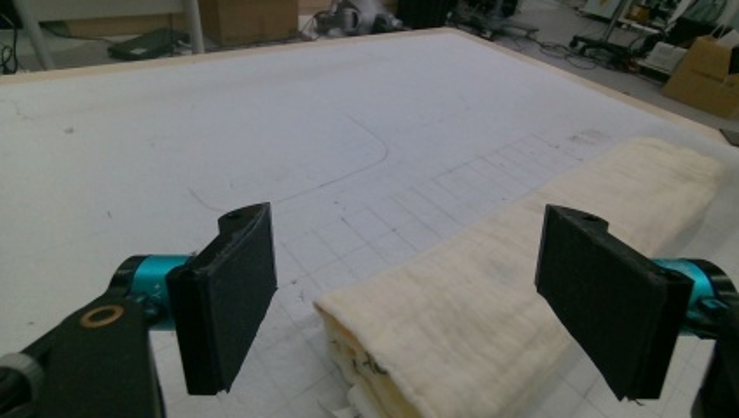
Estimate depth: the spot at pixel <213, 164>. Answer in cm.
Looks like 24.8 cm.
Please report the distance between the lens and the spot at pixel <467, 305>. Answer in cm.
I'd estimate 15.4 cm.
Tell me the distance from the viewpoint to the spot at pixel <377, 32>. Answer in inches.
94.3 in from the camera.
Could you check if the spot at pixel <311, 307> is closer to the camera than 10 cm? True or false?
False
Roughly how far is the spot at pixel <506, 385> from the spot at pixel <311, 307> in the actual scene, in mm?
I'd say 88 mm.
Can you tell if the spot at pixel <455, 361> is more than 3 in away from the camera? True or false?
True
